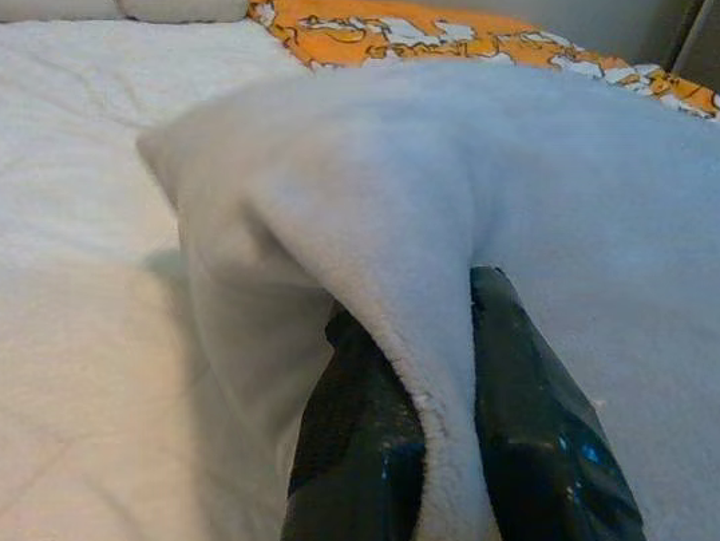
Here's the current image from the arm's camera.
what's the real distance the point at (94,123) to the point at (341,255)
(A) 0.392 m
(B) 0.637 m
B
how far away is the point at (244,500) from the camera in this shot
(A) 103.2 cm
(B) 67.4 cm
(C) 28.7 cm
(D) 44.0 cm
C
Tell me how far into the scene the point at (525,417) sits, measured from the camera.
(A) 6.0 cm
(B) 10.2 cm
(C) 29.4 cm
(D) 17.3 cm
A
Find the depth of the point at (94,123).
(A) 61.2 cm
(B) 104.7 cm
A
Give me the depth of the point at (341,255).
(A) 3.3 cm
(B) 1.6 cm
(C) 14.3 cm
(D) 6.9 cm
D
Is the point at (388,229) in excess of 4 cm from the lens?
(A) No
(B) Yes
B
